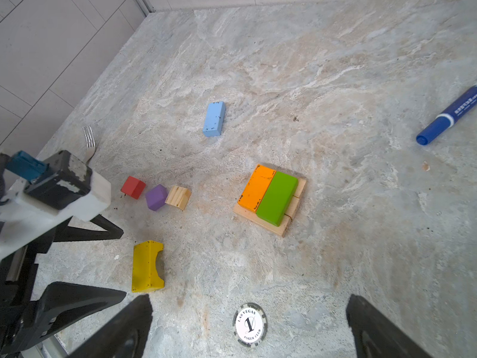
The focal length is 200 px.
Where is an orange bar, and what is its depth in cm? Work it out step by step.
Position in the image: (256, 187)
Edge pixels: (245, 209), (267, 167)
Span in pixels = √((267 - 245)² + (209 - 167)²) = 47 px
Physical span ≈ 5.9 cm
Distance from the camera = focal length × physical span / span in pixels = 200 × 5.9 / 47 = 25.1 cm
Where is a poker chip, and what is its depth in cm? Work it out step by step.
Position in the image: (249, 324)
Edge pixels: (234, 323), (265, 325)
Span in pixels = √((265 - 234)² + (325 - 323)²) = 31 px
Physical span ≈ 3.6 cm
Distance from the camera = focal length × physical span / span in pixels = 200 × 3.6 / 31 = 23.2 cm
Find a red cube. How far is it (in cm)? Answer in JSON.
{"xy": [133, 186], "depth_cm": 34.9}
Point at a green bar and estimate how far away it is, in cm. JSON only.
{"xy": [276, 198], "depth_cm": 24.6}
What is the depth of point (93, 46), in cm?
59.5
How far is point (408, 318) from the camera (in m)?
0.193
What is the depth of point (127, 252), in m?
0.319
